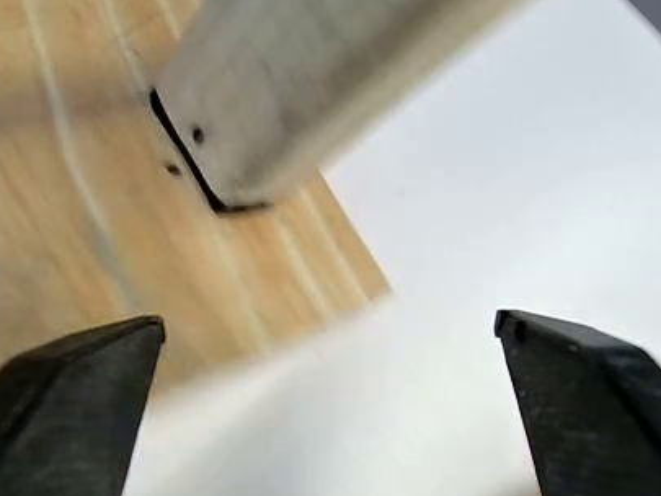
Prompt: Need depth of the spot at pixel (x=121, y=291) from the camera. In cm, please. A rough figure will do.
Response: About 11 centimetres

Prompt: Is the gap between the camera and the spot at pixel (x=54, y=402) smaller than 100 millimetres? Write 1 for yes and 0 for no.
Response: 1

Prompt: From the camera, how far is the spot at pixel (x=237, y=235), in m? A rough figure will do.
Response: About 0.14 metres

